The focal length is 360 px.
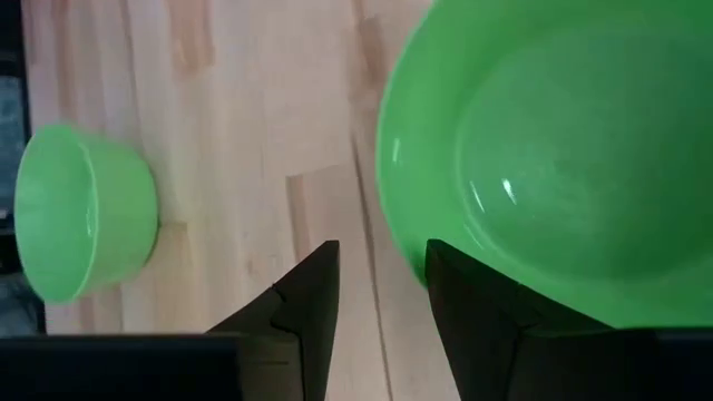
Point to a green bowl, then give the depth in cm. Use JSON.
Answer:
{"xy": [558, 156], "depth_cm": 12.7}

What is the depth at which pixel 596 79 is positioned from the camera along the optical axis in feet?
0.40

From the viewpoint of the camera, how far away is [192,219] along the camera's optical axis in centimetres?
23.3

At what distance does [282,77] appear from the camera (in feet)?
0.64

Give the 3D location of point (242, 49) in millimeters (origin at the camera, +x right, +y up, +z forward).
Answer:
(-65, 87, 211)

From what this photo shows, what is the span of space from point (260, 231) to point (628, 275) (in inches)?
6.55

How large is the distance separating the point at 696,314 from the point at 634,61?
0.08 meters

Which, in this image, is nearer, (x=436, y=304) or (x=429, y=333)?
(x=436, y=304)

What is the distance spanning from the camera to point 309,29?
7.33 inches

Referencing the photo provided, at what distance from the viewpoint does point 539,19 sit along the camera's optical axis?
0.12 m

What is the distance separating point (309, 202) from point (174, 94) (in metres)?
0.13

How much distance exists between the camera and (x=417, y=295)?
157mm

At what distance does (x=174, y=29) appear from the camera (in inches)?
9.58

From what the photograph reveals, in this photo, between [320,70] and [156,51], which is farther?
[156,51]

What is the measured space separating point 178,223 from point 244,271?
0.07 metres

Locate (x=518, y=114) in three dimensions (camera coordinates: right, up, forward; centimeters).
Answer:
(6.0, 3.1, 13.2)

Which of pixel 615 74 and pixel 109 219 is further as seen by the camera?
pixel 109 219

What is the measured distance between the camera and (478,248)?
0.442ft
